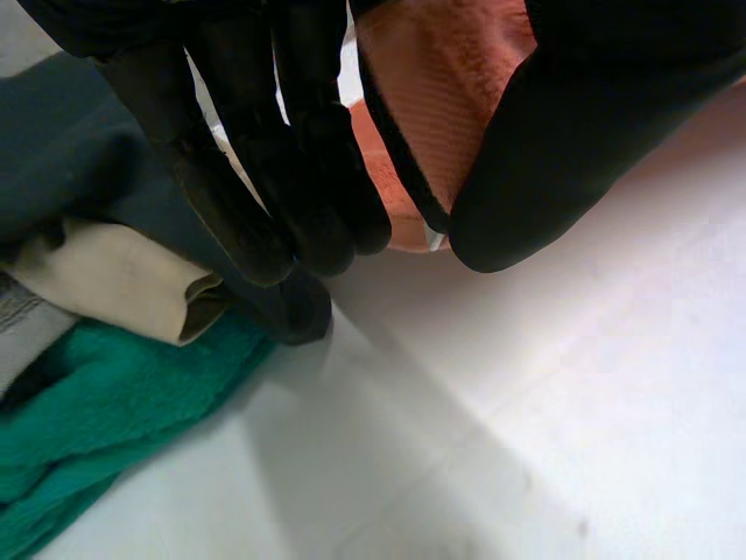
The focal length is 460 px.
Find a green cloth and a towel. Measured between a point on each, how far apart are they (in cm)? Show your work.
Green cloth: pixel (128, 391), depth: about 21.1 cm
Towel: pixel (110, 274), depth: about 19.6 cm
Gap across the image: about 5.4 cm
Depth gap = 21.1 - 19.6 = 1.5 cm
Distance = sqrt(gap across the image^2 + depth gap^2) = sqrt(5.4^2 + 1.5^2) = 5.6 cm
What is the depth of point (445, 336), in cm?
22.7
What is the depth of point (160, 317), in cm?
19.2
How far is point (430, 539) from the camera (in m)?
0.178
